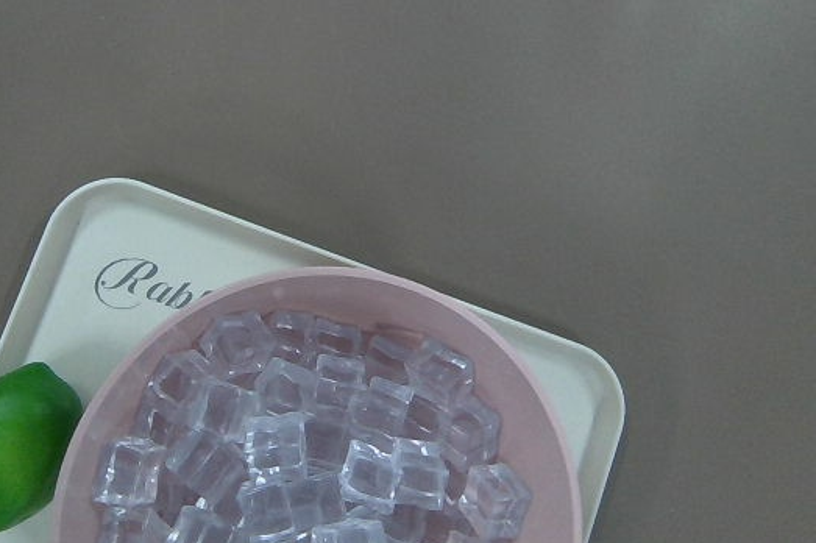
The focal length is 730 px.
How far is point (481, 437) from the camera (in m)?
0.319
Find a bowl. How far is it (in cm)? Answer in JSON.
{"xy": [370, 300], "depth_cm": 30.8}
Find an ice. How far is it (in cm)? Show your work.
Pixel: (495, 503)
Edge pixels: (483, 536), (506, 465)
Apparent size = sqrt((506 - 483)^2 + (536 - 465)^2) = 75 px
Physical size ≈ 3.1 cm
Depth = focal length * physical size / apparent size = 730 * 3.1 / 75 = 30.2 cm
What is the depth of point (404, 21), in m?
0.388
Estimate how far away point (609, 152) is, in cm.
39.5
